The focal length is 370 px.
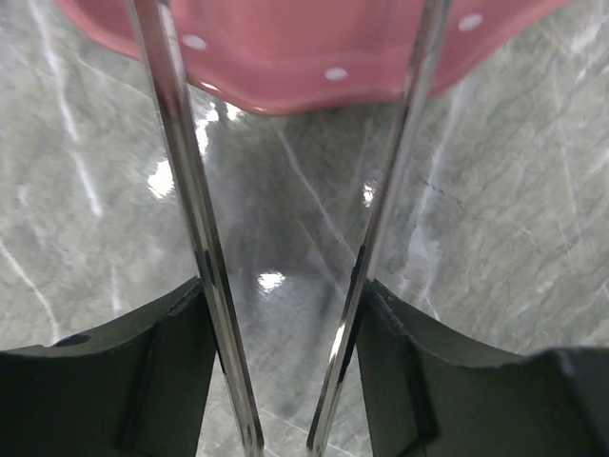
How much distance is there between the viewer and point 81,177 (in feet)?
0.46

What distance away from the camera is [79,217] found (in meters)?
0.15

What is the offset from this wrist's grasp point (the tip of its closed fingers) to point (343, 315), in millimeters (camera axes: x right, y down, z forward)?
(24, 20, 17)

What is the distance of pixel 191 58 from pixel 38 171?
8.0cm

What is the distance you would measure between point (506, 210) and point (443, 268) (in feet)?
0.11

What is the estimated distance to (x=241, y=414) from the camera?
7.05 inches

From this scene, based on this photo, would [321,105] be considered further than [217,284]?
No

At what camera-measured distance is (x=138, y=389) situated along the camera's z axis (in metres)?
0.07

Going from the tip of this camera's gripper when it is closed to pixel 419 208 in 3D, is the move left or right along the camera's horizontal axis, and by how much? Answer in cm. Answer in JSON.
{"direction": "right", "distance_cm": 5.2}

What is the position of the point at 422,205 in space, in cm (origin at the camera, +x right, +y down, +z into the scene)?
(4.7, -1.0, 14.8)

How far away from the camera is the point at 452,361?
0.06m

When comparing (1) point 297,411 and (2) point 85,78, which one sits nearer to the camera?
(2) point 85,78

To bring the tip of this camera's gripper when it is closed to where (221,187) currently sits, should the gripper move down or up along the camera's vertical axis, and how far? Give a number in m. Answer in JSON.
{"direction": "up", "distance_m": 0.035}

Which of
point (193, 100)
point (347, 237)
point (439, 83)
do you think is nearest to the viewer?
point (439, 83)

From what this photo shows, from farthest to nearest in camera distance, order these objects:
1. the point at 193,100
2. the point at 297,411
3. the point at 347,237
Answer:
the point at 297,411 → the point at 347,237 → the point at 193,100

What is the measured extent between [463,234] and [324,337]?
76mm

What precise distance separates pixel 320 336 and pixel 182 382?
83 millimetres

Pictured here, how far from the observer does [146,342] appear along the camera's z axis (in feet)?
0.25

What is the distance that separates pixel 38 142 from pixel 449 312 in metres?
0.18

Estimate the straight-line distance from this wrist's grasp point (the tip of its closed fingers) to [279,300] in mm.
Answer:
19

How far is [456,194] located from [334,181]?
0.05m

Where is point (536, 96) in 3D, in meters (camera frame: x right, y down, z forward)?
(0.085, -0.049, 0.134)

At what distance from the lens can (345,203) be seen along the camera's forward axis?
0.15m

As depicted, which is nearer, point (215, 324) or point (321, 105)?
point (321, 105)

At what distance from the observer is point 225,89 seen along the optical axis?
4.25 inches

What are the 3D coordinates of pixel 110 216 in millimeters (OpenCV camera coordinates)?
(-76, -6, 146)

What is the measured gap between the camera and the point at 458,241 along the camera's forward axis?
0.15 m
